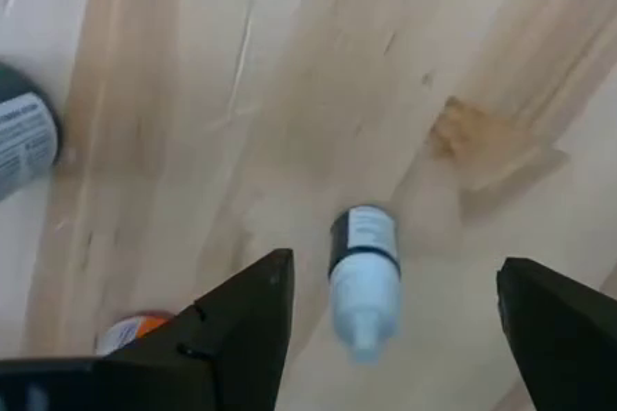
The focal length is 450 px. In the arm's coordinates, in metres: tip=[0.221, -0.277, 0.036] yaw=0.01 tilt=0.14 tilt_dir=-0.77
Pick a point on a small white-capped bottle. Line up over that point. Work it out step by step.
Small white-capped bottle: pixel (363, 269)
Going straight down, the gripper lands at: (400, 268)
Offset right in the image ~ -0.009 m
Offset up in the image ~ 0.001 m
Image right, in the arm's axes = (cos(yaw), sin(yaw)) = (cos(0.01), sin(0.01)) = (1.000, 0.010)
Image up, in the arm's axes = (-sin(yaw), cos(yaw)) = (-0.010, 1.000)
Move = offset right * image right + offset up * image up = -0.009 * (1.000, 0.010) + 0.001 * (-0.010, 1.000) = (-0.009, 0.001) m
Goal = tip + move = (0.221, -0.277) + (-0.009, 0.001) = (0.212, -0.276) m
Length of the move = sqrt((-0.009)**2 + 0.001**2) = 0.009 m
Already lined up (within 0.02 m)? 0.009 < 0.02, so yes
